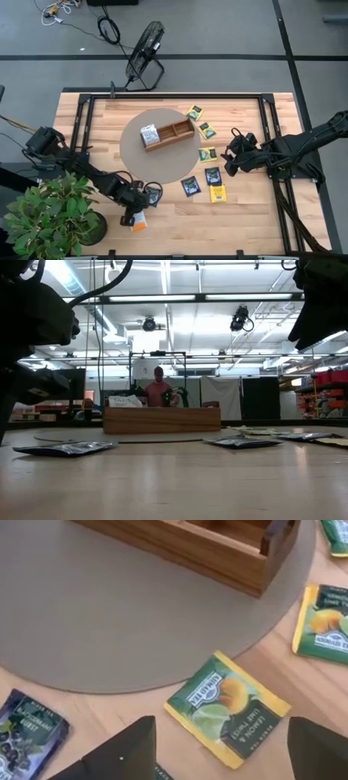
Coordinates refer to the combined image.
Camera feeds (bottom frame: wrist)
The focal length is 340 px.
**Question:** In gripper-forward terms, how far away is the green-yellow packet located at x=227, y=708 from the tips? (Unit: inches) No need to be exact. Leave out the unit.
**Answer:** 6

